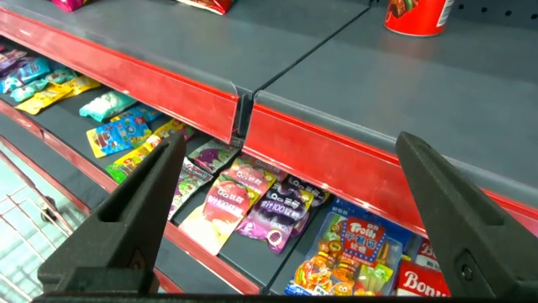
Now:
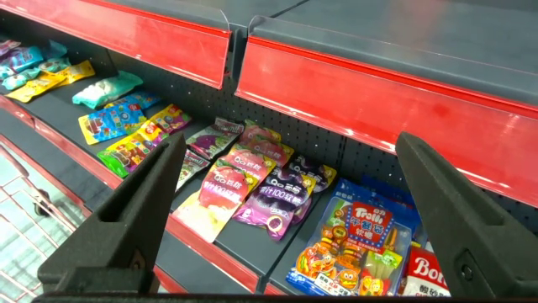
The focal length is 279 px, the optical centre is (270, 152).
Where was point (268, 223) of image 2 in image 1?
[269, 237]
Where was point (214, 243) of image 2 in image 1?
[218, 256]
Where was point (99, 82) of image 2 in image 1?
[105, 95]
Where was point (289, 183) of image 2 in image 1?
[288, 197]
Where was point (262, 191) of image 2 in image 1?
[263, 205]
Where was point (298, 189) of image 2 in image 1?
[297, 204]
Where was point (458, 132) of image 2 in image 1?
hidden
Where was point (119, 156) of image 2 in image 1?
[127, 170]
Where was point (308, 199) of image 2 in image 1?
[306, 214]
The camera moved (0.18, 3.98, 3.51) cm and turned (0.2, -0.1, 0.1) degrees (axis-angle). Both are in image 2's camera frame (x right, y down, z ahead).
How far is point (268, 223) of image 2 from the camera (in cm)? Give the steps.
Match in image 1: (269, 237)
Lens distortion: small
Corrected for the turn = (269, 237) rotated by (-0.2, 0.1, -0.1) degrees = (270, 238)
Parallax in y = 238 - 223 = 15 px
Pixels from centre = 238 - 152 = 86 px
Depth = (focal length × move down - pixels from centre × move ahead) / parallax = (279 × 3.98 - 86 × 3.51) / 15 = (1110.42 - 301.86) / 15 = 808.56 / 15 = 53.9 cm
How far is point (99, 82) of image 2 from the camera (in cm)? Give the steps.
Match in image 1: (105, 95)
Lens distortion: small
Corrected for the turn = (105, 95) rotated by (-0.2, 0.1, -0.1) degrees = (106, 96)
Parallax in y = 96 - 82 = 14 px
Pixels from centre = 96 - 152 = -56 px
Depth = (focal length × move down - pixels from centre × move ahead) / parallax = (279 × 3.98 - (-56) × 3.51) / 14 = (1110.42 - (-196.56)) / 14 = 1306.98 / 14 = 93.4 cm
